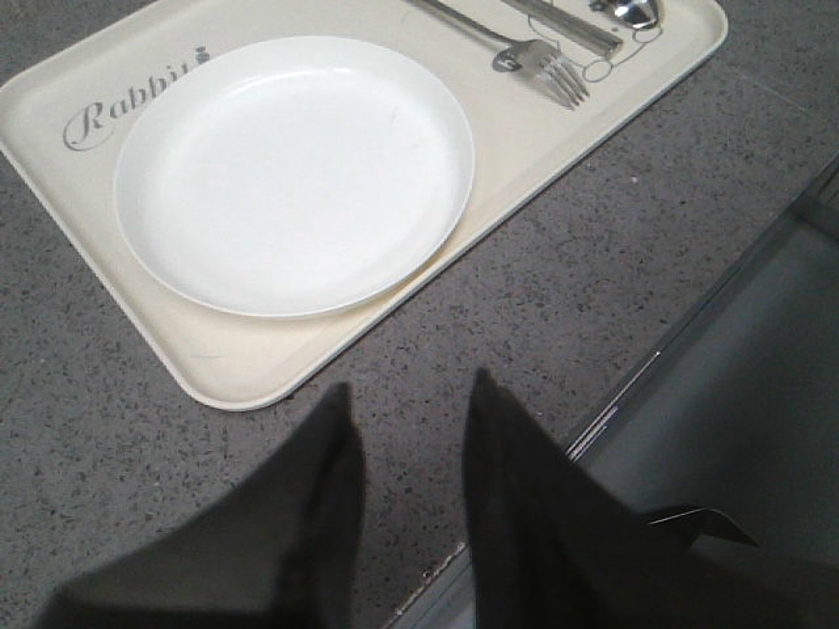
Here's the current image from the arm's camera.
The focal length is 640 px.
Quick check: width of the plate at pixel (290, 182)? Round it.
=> Looks like 7 inches.
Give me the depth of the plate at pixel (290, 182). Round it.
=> About 14 inches from the camera.
